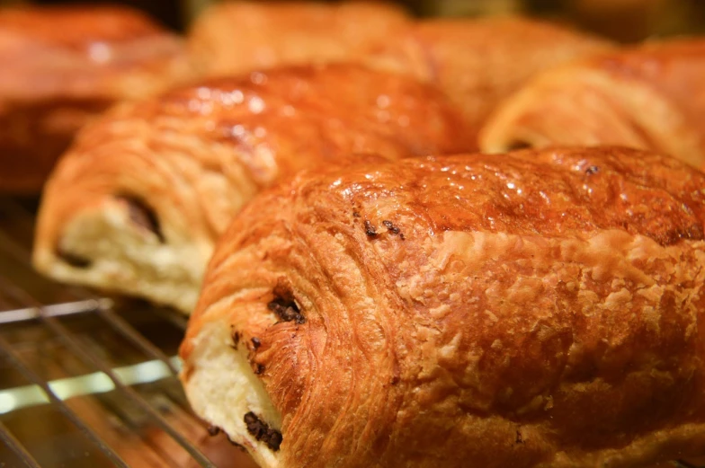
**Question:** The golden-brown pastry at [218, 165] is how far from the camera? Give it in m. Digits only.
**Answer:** 0.304

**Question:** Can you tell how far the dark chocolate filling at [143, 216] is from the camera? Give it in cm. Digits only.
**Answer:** 31.5

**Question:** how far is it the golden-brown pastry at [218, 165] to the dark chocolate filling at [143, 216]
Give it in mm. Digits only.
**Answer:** 25

